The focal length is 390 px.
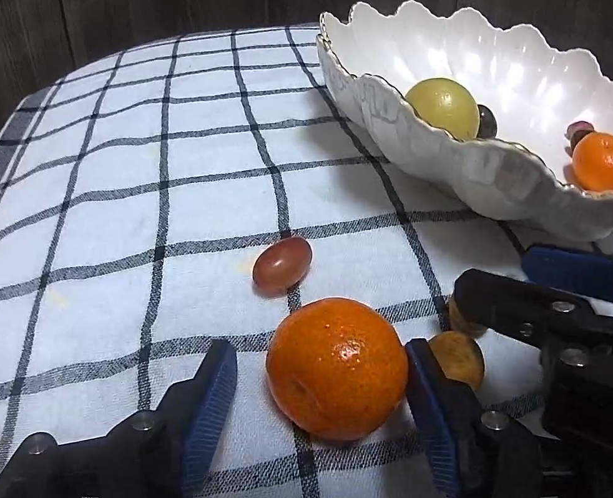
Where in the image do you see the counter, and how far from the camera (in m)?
[105, 200], 0.190 m

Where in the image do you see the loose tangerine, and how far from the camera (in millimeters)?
[337, 367], 97 millimeters

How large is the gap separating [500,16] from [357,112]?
49.4 cm

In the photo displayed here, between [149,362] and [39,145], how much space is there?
0.208 m

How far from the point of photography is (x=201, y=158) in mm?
220

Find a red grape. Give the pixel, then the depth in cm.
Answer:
(281,266), 15.5 cm

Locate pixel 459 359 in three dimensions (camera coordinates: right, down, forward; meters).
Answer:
(0.051, 0.037, 0.117)

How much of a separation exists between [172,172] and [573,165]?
10.07 inches

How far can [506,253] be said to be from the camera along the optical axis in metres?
0.179

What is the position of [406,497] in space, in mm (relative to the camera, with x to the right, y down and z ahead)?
(32, 81, 103)

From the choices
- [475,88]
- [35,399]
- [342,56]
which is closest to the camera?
[35,399]

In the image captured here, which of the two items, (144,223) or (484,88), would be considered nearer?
(144,223)

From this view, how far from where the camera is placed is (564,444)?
0.201 feet

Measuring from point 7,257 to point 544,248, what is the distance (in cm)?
26.2

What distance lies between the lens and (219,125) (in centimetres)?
24.5

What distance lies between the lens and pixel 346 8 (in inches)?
23.94

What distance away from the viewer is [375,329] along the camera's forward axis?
104 mm

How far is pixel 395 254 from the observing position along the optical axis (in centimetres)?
17.7

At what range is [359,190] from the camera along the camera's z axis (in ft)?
0.677

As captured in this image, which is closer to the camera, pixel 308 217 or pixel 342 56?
pixel 308 217
